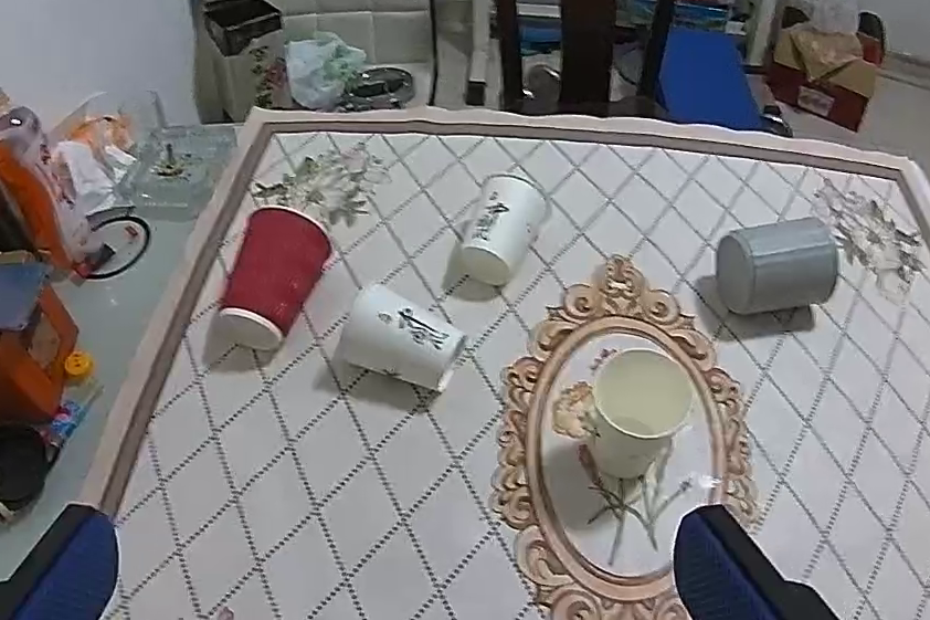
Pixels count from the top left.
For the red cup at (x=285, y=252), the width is seven centimetres.
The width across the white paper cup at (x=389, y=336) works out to six centimetres.
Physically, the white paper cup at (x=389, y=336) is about nine centimetres in length.
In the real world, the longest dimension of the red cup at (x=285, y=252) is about thirteen centimetres.
